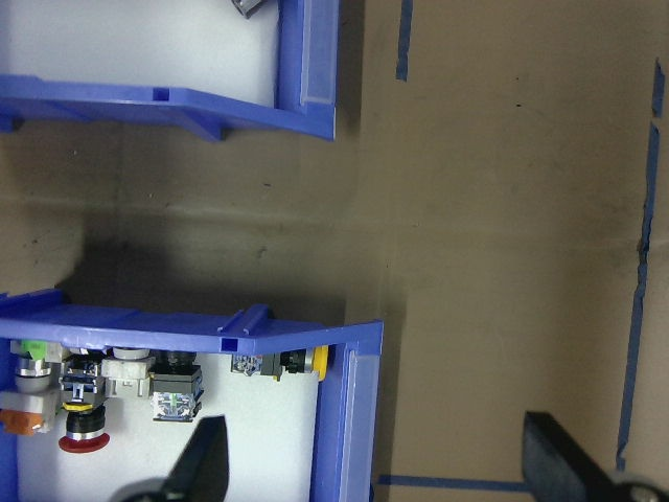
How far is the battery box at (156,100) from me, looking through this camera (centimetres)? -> It's 30.2 cm away.
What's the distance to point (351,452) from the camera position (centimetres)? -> The depth is 39.1 cm.
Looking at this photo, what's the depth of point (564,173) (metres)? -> Roughly 0.442 m from the viewpoint.
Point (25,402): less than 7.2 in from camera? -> No
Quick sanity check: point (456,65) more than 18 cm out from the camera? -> Yes
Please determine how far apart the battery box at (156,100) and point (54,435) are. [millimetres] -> roughly 319 mm
